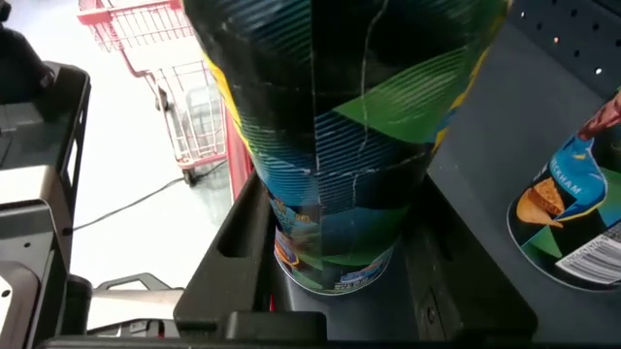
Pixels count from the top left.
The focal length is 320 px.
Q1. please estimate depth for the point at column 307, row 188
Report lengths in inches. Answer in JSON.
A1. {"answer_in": 3.0}

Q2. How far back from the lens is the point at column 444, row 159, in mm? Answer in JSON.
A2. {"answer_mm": 231}

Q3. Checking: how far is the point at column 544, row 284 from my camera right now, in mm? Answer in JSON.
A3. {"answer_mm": 173}

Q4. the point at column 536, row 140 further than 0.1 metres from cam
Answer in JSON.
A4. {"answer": true}

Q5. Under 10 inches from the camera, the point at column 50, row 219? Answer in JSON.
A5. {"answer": false}

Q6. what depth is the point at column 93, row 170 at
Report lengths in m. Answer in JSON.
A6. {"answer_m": 1.380}

